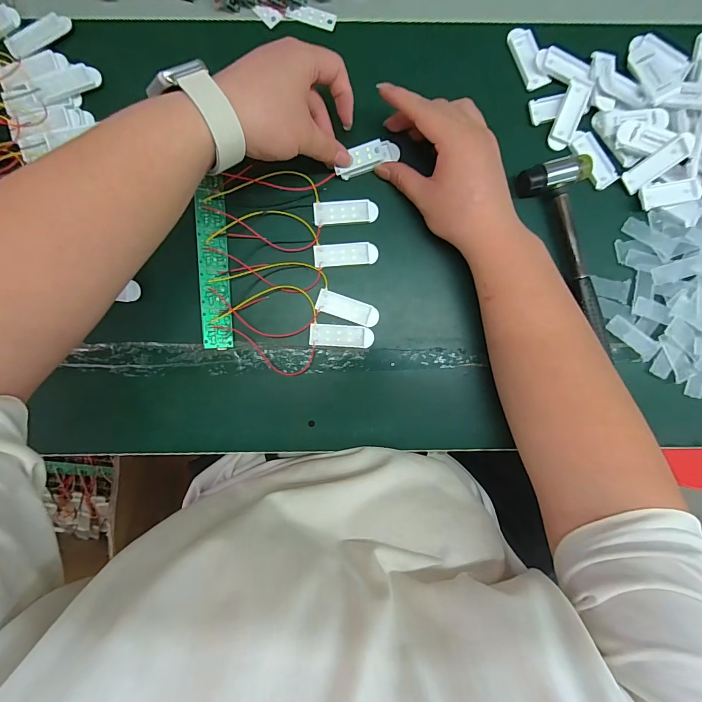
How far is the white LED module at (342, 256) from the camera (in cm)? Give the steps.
Opposite edges: (313, 257), (378, 252)
Real size ≈ 6.0 cm
Size in pixels = √((378 - 313)² + (257 - 252)²) = 65 px
Focal length ≈ 370 px
Distance from the camera = focal length · real size / size in pixels = 370 · 6.0 / 65 = 34.2 cm
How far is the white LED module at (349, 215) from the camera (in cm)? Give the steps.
Opposite edges: (313, 215), (378, 210)
Real size ≈ 6.0 cm
Size in pixels = √((378 - 313)² + (215 - 210)²) = 65 px
Distance from the camera = focal length · real size / size in pixels = 370 · 6.0 / 65 = 34.2 cm
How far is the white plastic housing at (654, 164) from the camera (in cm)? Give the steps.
Opposite edges: (624, 186), (695, 137)
Real size ≈ 7.7 cm
Size in pixels = √((695 - 624)² + (186 - 137)²) = 86 px
Distance from the camera = focal length · real size / size in pixels = 370 · 7.7 / 86 = 33.1 cm
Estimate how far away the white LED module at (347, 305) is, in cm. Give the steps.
Opposite edges: (317, 298), (378, 320)
Real size ≈ 6.0 cm
Size in pixels = √((378 - 317)² + (320 - 298)²) = 65 px
Distance from the camera = focal length · real size / size in pixels = 370 · 6.0 / 65 = 34.2 cm
